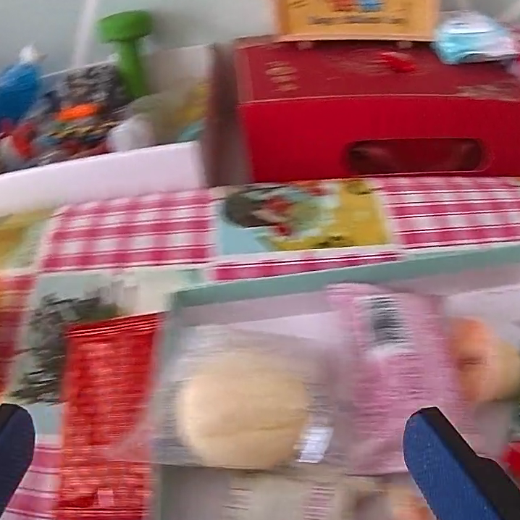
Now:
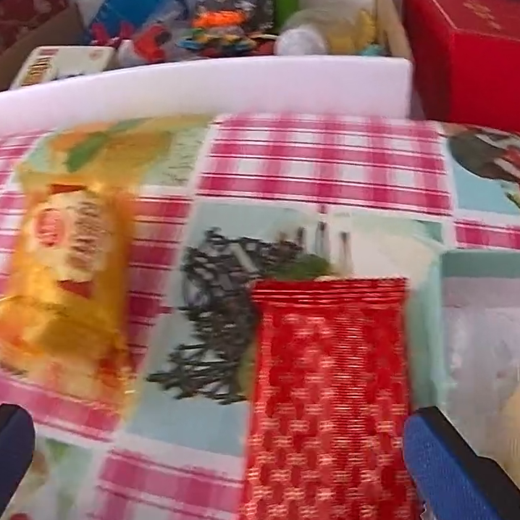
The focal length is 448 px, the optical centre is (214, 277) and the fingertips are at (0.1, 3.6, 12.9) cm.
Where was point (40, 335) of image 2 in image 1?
out of view
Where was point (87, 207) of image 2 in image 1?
out of view
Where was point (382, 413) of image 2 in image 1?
[140, 398]
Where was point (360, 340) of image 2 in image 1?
[129, 354]
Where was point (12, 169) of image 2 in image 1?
out of view
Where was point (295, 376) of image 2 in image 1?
[87, 381]
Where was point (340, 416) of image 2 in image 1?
[113, 402]
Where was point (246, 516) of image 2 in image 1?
[64, 469]
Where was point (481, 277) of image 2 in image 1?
[212, 303]
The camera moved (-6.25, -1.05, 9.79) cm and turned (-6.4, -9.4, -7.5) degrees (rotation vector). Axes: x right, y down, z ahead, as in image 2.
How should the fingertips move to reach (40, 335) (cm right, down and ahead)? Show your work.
Match in image 1: out of view, so can't triangulate
Depth ≈ 15.1 cm
Right of the camera ≈ -6.3 cm
Down from the camera ≈ 2.1 cm
Offset = (right, down, depth) − fingertips = (-6.3, 2.1, 15.1) − (0.1, 3.6, 12.9) = (-6.4, -1.5, 2.2) cm
Between the fingers? no
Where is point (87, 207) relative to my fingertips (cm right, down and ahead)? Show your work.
Match in image 1: out of view, so can't triangulate
Depth ≈ 16.8 cm
Right of the camera ≈ -4.9 cm
Down from the camera ≈ -2.7 cm
Offset = (right, down, depth) − fingertips = (-4.9, -2.7, 16.8) − (0.1, 3.6, 12.9) = (-5.0, -6.3, 3.9) cm
Between the fingers? no
